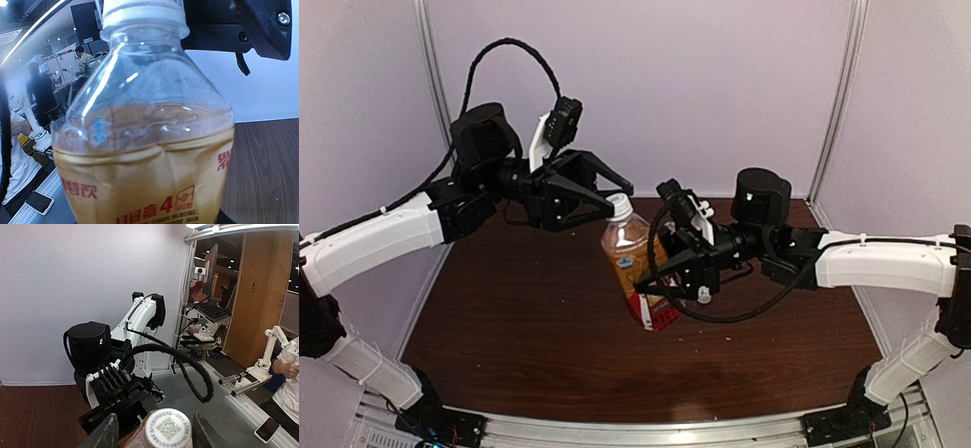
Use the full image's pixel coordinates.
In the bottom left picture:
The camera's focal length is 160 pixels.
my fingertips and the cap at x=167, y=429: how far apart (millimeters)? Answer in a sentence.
Measured at the fingertips, my distance to the cap at x=167, y=429 is 15 mm.
